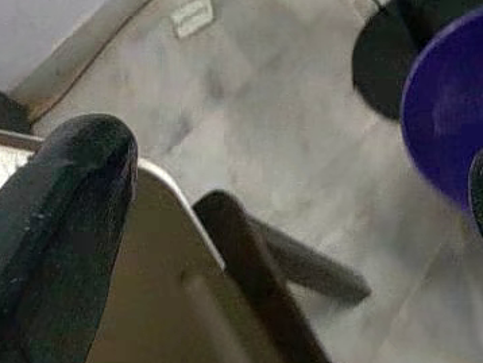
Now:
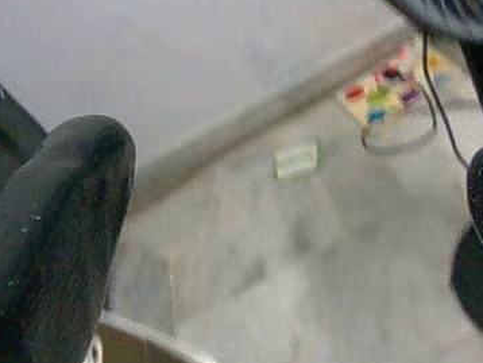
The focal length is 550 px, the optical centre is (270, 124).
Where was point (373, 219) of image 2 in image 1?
[275, 50]
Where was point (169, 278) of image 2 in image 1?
hidden
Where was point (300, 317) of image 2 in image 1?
[230, 153]
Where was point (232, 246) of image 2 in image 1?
[153, 111]
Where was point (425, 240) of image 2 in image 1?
[325, 56]
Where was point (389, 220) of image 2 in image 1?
[290, 47]
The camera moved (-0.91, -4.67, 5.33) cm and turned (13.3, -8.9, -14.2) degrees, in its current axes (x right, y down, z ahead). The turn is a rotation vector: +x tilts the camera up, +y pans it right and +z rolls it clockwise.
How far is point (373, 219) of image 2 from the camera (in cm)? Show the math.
Match in image 1: (275, 50)
Lens distortion: small
Without the rotation = (275, 50) rotated by (-13.3, 8.9, 14.2) degrees = (363, 191)
Parallax in y = 191 - 219 = -28 px
Pixels from centre = 191 - 124 = 67 px
Depth = (focal length * move down - pixels from centre * move ahead) / parallax = (550 * (-4.67) - 67 * 5.33) / (-28) = (-2568.5 - 357.11) / (-28) = -2925.61 / (-28) = 104.5 cm
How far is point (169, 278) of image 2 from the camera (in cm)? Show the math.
Match in image 1: hidden, so can't triangulate
Depth by eye ~ 119.0 cm
